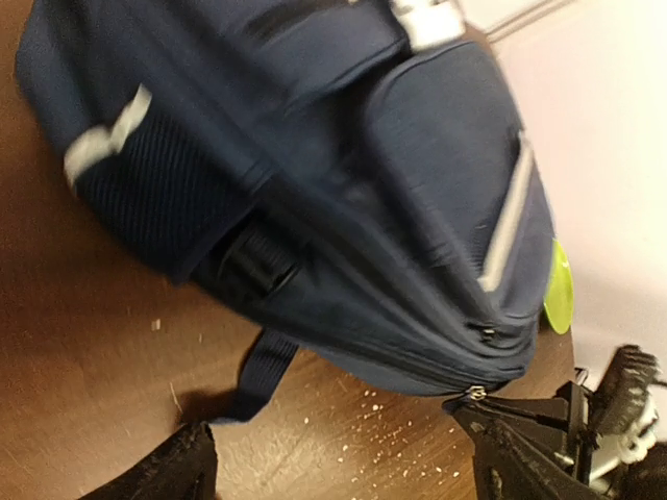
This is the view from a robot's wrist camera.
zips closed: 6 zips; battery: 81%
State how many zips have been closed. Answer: 6 zips have been closed.
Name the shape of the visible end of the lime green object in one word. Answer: Rounded
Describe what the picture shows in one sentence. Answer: A navy blue backpack with light trim lies on a brown wooden surface, with dark gripper parts at the bottom edge and a lime green object beside the bag.
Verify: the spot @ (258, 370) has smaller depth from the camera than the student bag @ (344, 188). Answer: no
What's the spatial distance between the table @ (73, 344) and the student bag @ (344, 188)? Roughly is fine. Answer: ~0.16 m
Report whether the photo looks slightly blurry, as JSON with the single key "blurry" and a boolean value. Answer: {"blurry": true}
